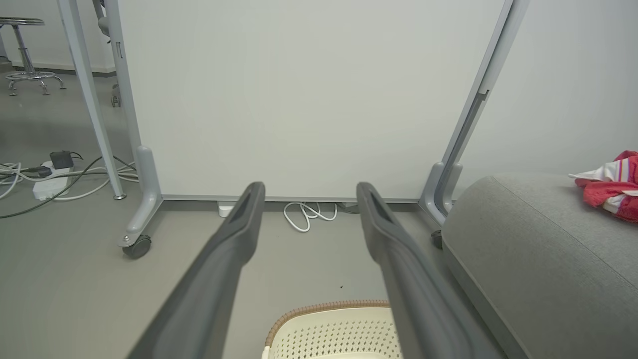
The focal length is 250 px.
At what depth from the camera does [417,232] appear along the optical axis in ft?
2.93

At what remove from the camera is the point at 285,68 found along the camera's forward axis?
638 mm

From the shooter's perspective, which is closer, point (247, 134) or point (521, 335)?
point (521, 335)

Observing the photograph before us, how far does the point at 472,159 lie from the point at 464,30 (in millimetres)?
445

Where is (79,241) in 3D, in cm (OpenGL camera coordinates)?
(-67.3, -19.8, -65.9)

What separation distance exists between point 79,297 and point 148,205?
0.27 m

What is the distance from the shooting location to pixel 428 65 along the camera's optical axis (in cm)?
69.2

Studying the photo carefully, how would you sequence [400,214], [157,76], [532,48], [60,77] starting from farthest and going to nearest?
[60,77] → [400,214] → [532,48] → [157,76]

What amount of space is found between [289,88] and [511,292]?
68.8 centimetres

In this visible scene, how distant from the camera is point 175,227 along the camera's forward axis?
75.3cm

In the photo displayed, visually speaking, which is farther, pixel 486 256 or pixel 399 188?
pixel 399 188

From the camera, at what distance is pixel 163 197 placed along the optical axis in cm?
77.1

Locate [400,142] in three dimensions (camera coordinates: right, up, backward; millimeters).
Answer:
(271, 94, -806)

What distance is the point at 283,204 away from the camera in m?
0.94

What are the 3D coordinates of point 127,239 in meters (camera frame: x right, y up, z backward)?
(-0.492, -0.176, -0.614)

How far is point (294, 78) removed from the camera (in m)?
0.65

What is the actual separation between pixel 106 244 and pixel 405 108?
37.58 inches

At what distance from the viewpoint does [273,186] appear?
0.81 metres

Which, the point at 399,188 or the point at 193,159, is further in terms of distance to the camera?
the point at 399,188

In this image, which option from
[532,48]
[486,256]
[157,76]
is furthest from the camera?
[532,48]

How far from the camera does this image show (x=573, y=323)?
36.0 centimetres

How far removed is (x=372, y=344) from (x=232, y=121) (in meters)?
0.64

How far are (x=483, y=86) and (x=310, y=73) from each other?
54.9 cm
